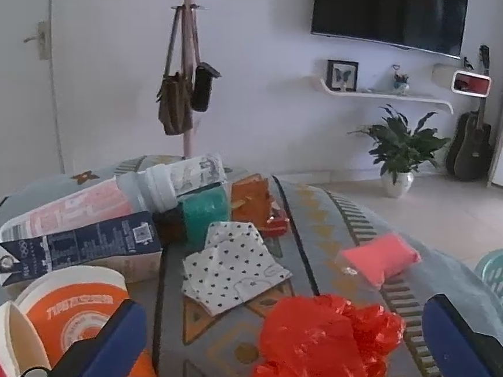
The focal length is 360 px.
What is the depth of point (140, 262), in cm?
26.4
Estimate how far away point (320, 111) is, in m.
1.961
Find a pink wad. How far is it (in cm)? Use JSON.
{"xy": [379, 257], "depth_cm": 34.2}
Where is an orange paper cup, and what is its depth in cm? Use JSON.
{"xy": [64, 313], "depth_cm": 17.9}
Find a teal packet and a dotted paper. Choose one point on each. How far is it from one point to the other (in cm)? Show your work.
Teal packet: pixel (202, 215), depth ≈ 30.5 cm
Dotted paper: pixel (231, 267), depth ≈ 29.8 cm
Gap across the image ≈ 5.1 cm
Depth gap = 30.5 - 29.8 = 0.7 cm
Total distance = √(gap across the image² + depth gap²) = √(5.1² + 0.7²) = 5.1 cm
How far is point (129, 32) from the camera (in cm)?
144.4
